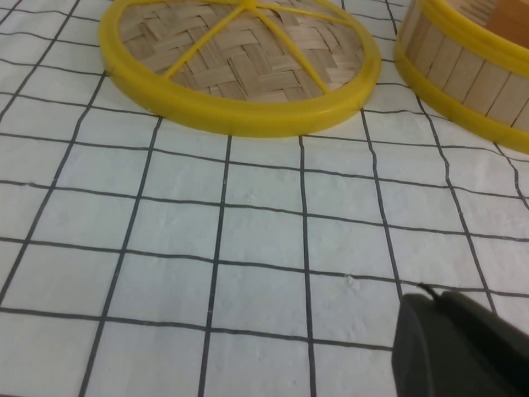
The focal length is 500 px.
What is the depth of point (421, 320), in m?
0.101
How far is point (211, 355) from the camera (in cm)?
21.9
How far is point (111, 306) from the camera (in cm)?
23.0
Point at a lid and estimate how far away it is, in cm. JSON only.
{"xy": [241, 60], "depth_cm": 34.6}
